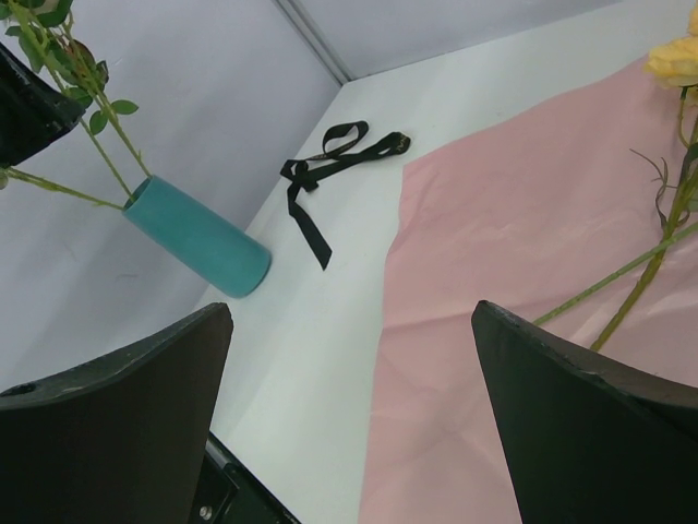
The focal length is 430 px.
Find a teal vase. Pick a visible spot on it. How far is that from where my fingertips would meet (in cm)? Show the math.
Where the fingertips would meet: pixel (350, 313), depth ≈ 14.9 cm
Teal vase: pixel (204, 240), depth ≈ 60.9 cm
Ahead = object depth - fingertip depth = 60.9 - 14.9 = 46.0 cm
Right of the fingertips ≈ -21.3 cm
Down from the fingertips ≈ -5.2 cm
Total distance = √(ahead² + right² + down²) = √(46.0² + (-21.3)² + (-5.2)²) = 51.0 cm
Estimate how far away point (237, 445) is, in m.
0.506
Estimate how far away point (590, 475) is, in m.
0.077
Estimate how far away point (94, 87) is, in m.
0.489
